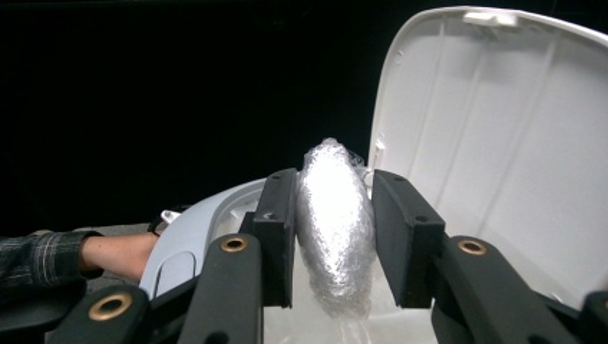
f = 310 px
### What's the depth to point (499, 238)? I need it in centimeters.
13.7 centimeters

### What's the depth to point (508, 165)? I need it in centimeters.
13.0 centimeters

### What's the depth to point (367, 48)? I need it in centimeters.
97.9 centimeters

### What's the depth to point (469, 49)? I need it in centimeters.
14.6 centimeters

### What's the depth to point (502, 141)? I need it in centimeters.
13.3 centimeters

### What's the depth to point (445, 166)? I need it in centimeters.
17.0 centimeters

